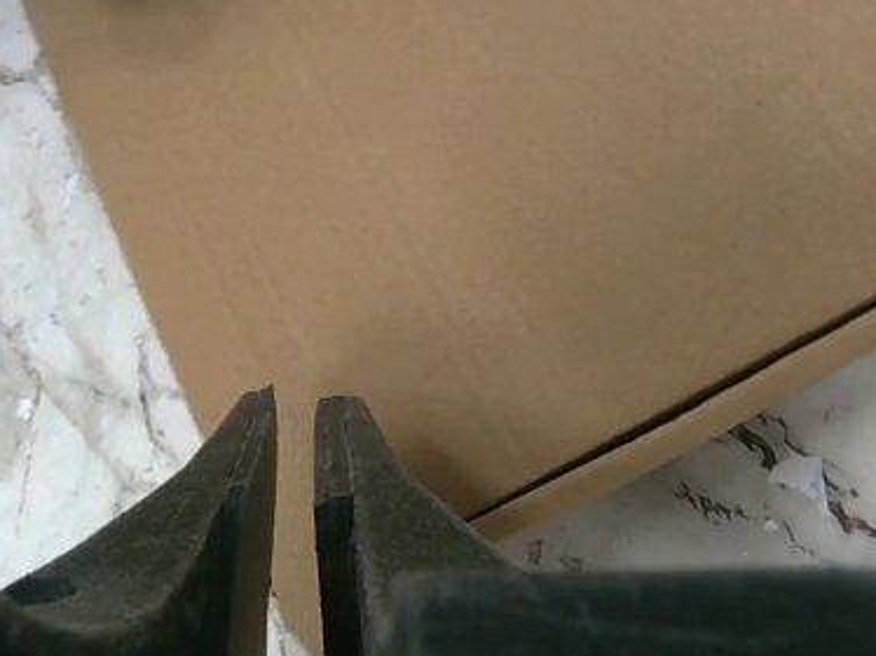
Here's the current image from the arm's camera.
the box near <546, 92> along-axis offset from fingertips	0.043 m
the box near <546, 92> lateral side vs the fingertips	right
